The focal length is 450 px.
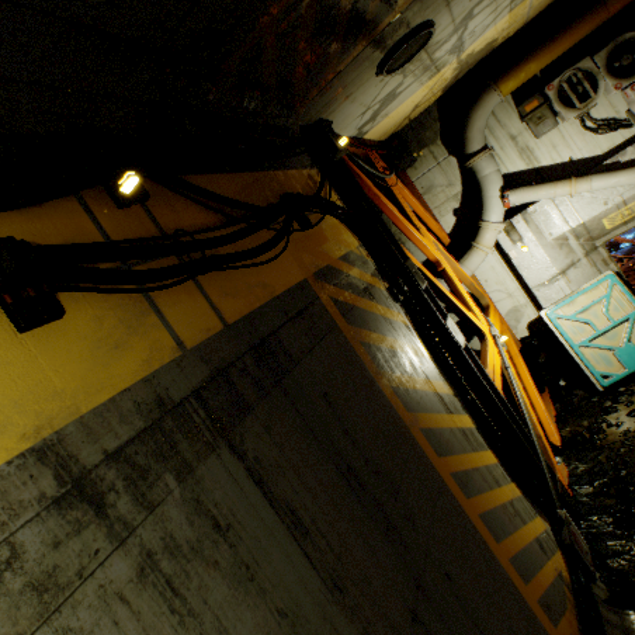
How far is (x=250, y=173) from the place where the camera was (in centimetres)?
408

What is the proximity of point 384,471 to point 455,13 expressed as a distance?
5.91 m

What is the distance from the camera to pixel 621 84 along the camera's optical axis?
8838mm

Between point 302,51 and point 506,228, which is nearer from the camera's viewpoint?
point 302,51

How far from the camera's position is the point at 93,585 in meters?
1.45

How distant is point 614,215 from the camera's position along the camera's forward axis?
995 centimetres

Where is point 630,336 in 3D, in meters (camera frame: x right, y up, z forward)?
(6.30, -0.39, 9.83)

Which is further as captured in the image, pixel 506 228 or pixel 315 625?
pixel 506 228

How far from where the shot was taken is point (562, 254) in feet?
33.9

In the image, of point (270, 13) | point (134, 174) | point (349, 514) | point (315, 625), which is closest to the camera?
point (315, 625)

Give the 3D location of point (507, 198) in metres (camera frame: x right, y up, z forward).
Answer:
(3.91, 2.48, 9.85)

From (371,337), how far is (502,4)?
6.01m

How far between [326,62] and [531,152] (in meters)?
6.98

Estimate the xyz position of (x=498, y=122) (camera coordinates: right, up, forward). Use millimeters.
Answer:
(3832, 4206, 10168)

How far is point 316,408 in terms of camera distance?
304 centimetres

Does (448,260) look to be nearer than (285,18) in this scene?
No

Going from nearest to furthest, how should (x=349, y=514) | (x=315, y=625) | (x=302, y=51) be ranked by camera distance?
(x=315, y=625), (x=349, y=514), (x=302, y=51)

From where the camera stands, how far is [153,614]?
1.56 metres

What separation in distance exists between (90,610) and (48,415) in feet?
2.24

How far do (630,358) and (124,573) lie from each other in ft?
35.1

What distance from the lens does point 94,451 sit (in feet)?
5.50

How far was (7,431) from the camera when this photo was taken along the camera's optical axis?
1463 millimetres

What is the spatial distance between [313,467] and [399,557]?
2.87 ft
